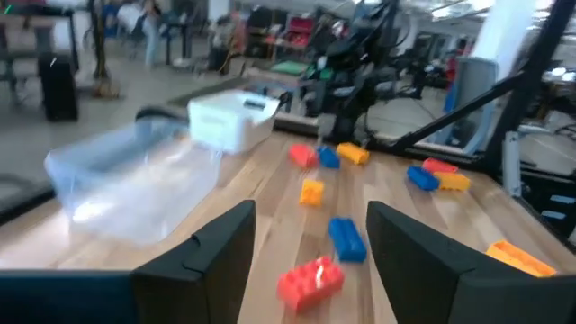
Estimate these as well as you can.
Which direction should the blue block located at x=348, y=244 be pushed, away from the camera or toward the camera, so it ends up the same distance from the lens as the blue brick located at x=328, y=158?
away from the camera

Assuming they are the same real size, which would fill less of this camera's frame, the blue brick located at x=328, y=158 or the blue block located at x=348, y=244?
the blue brick

